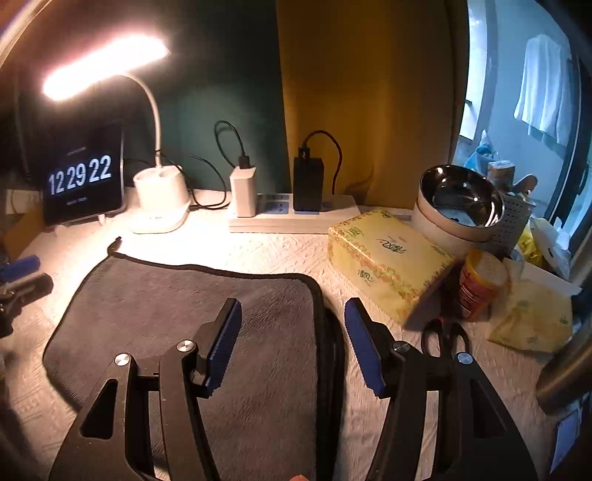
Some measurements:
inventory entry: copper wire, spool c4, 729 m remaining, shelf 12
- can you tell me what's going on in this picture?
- a black two-fingered gripper is over a table with a folded grey cloth, a lit desk lamp, a digital clock display and assorted household items.
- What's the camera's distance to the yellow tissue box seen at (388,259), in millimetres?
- The yellow tissue box seen at (388,259) lies at roughly 202 mm from the camera.
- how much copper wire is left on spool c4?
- there are 729 m of copper wire left on the spool.
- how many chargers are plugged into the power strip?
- two
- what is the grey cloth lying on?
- the white tablecloth
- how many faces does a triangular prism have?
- a triangular prism has five faces.
